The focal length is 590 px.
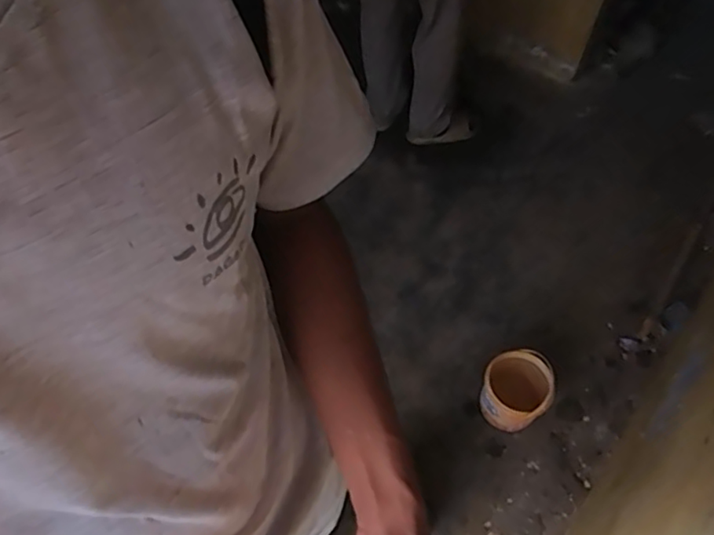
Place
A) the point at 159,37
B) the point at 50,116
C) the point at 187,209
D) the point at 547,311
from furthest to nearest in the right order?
1. the point at 547,311
2. the point at 187,209
3. the point at 159,37
4. the point at 50,116

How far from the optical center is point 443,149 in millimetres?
1946

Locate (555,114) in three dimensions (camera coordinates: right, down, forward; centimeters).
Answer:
(66.2, -50.9, 197.5)

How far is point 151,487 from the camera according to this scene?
0.33m

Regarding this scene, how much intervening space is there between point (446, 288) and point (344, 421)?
1286 mm

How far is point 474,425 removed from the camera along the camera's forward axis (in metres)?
1.49

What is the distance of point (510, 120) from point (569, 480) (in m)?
1.14

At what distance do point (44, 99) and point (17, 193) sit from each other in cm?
3.3

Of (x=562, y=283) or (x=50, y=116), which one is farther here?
(x=562, y=283)

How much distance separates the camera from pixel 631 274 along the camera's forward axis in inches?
67.78

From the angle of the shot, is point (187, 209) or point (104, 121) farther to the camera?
point (187, 209)

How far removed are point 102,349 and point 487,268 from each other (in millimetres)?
1559

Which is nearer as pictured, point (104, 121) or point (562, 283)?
point (104, 121)

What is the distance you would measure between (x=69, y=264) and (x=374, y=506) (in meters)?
0.26

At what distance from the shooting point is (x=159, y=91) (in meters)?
0.23

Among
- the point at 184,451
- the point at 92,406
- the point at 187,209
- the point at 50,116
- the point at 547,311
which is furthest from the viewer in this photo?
the point at 547,311

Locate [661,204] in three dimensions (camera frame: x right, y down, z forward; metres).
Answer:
(0.942, -0.195, 1.831)

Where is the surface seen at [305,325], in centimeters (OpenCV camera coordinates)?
(-3.8, 4.3, 43.8)

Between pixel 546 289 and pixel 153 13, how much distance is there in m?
1.63

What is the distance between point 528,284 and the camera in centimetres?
171.6

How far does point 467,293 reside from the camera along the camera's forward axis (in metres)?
1.69

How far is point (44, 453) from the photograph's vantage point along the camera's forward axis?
26.0cm

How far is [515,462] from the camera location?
1.44 metres
